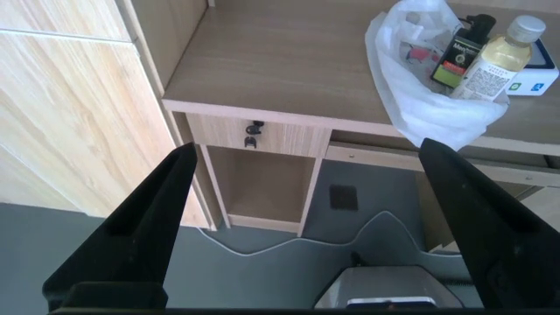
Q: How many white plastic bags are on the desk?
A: There is one white plastic bag on the desk.
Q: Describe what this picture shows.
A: A wooden desk with a bag of bottles on top stands over a grey floor, with a small drawer and open shelf below and black gripper fingers in the foreground.
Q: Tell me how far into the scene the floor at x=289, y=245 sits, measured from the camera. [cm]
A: 102.8cm
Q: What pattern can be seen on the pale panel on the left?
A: Wood grain
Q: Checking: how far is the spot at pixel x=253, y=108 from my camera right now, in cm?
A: 48.7cm
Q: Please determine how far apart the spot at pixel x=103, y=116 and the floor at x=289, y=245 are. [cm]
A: 71.7cm
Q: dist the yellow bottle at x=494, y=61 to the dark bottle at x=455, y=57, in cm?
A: 10.8cm
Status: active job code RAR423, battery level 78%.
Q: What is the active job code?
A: The active job code is RAR423.
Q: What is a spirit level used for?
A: A spirit level is used to check whether a surface is perfectly horizontal or vertical.
